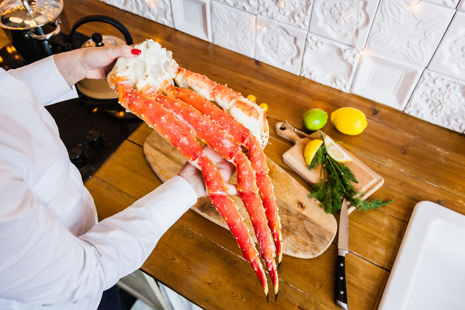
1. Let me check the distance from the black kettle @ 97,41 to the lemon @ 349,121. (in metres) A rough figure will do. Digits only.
0.62
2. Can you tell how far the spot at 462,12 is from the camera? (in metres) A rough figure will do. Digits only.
0.94
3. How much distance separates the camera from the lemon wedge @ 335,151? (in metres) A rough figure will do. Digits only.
1.03
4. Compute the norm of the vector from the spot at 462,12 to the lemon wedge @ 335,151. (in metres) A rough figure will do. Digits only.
0.39
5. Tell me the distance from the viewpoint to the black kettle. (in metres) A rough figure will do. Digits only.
1.05
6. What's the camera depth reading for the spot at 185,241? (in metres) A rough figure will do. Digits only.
0.96
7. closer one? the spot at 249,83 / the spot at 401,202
spot at 401,202
